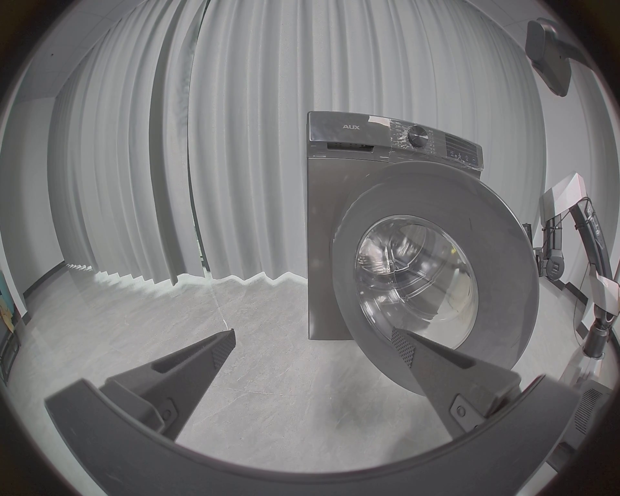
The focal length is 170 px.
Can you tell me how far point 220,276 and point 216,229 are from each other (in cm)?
33.2

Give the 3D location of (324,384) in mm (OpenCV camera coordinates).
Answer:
(55, 498, 506)

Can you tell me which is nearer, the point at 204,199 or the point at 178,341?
the point at 178,341

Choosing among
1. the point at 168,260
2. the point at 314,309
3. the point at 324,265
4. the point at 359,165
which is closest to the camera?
the point at 359,165

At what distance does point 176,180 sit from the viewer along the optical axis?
0.784 meters

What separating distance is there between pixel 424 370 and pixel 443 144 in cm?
56.4

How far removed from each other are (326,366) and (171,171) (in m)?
1.274

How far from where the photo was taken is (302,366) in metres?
0.576

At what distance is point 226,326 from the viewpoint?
29.25 inches

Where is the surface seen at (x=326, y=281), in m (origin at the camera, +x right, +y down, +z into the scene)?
(0.056, 0.111, 0.541)

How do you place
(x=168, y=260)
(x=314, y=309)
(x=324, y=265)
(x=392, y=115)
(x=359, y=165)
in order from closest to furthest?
(x=359, y=165) → (x=324, y=265) → (x=314, y=309) → (x=392, y=115) → (x=168, y=260)

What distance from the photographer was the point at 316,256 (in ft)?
1.658

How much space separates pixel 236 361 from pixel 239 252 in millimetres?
632

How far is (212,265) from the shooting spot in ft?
3.377

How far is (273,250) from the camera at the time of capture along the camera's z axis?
3.284 ft

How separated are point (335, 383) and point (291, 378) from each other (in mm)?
165

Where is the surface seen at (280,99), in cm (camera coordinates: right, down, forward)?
(-15.8, -79.9, 71.7)

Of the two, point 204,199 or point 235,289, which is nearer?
point 204,199

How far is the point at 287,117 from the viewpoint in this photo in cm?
74.1

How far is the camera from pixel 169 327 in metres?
0.678

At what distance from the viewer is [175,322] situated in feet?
2.337

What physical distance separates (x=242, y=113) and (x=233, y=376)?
1258mm

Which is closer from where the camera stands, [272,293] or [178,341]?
[178,341]
